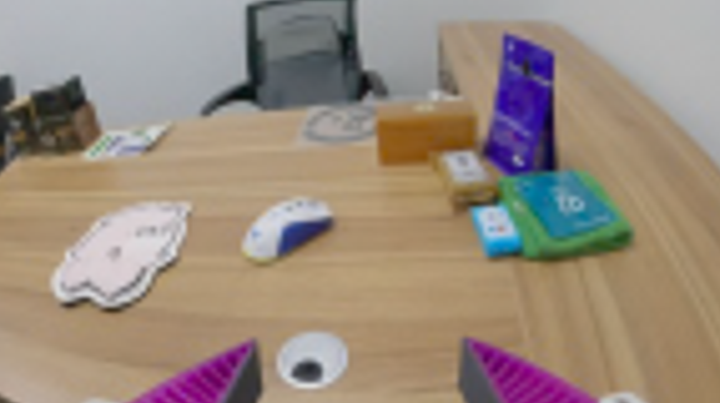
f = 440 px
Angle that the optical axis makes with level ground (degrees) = 34
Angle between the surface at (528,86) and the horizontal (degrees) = 70
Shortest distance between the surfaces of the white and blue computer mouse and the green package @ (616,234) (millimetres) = 225
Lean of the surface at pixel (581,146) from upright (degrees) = 90
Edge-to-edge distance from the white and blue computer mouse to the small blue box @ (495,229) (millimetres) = 191
